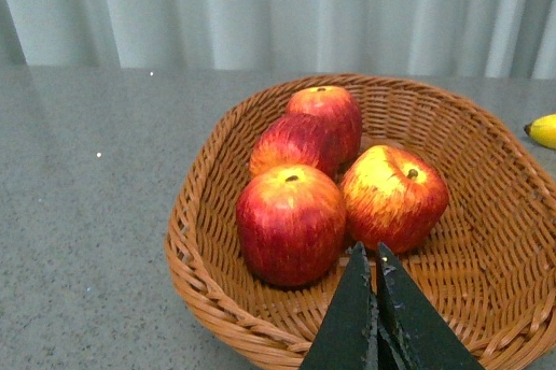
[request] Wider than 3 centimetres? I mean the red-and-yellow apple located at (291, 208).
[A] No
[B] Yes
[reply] B
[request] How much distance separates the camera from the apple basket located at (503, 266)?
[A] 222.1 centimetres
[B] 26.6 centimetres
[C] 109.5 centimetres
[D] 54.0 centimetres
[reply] B
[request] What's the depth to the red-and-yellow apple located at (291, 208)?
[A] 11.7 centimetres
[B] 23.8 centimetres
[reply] B
